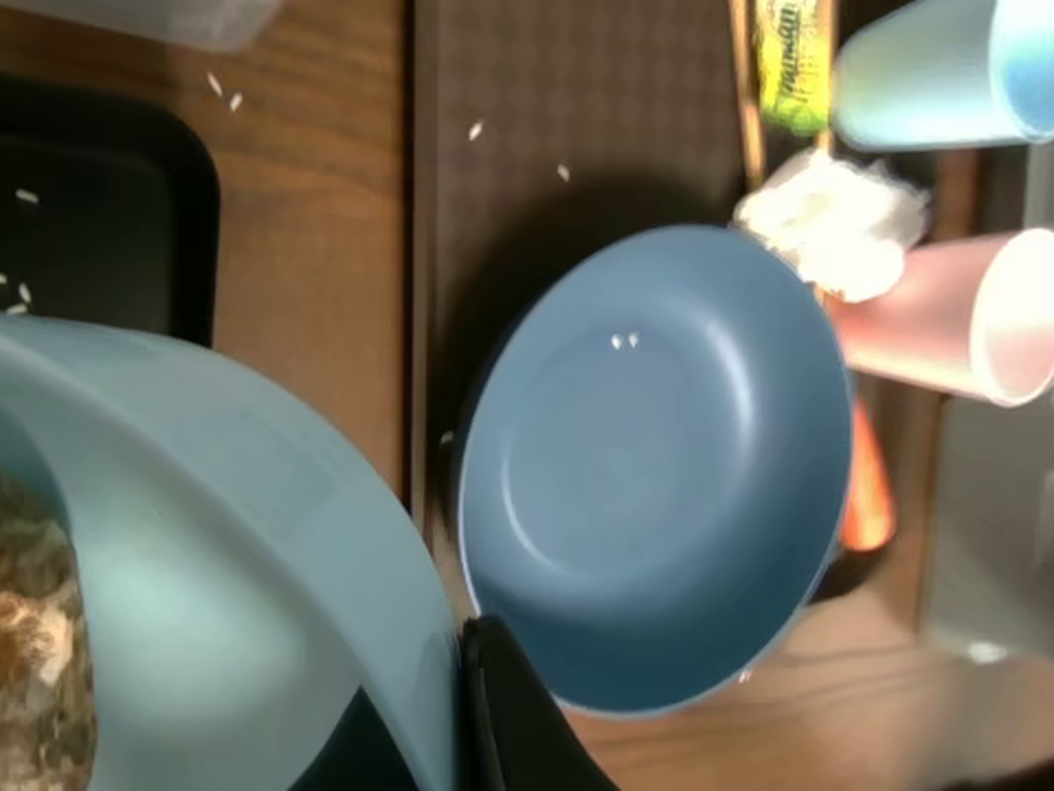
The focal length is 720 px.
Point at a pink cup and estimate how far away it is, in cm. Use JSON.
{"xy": [965, 332], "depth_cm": 29.9}
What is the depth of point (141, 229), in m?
0.239
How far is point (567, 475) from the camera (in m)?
0.321
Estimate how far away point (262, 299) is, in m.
0.261
